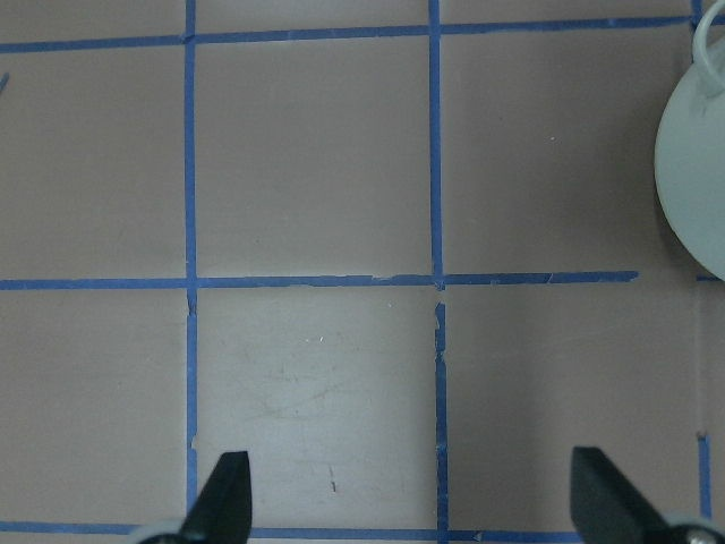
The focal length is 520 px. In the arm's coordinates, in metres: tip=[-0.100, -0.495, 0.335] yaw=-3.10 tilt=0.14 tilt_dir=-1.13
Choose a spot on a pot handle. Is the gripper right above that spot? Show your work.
Pot handle: pixel (706, 62)
Where the gripper would land: (399, 343)
Error right in the image ~ 0.258 m
Error up in the image ~ 0.237 m
Image right, in the arm's axes = (cos(yaw), sin(yaw)) = (cos(-3.10), sin(-3.10)) = (-0.999, -0.042)
Image up, in the arm's axes = (-sin(yaw), cos(yaw)) = (0.042, -0.999)
Move = error right * image right + error up * image up = 0.258 * (-0.999, -0.042) + 0.237 * (0.042, -0.999) = (-0.248, -0.248) m
Target = tip + move = (-0.100, -0.495) + (-0.248, -0.248) = (-0.348, -0.743) m
Distance to move = sqrt((-0.248)**2 + (-0.248)**2) = 0.351 m
Lined up (within 0.02 m)? 0.351 >= 0.02, so no
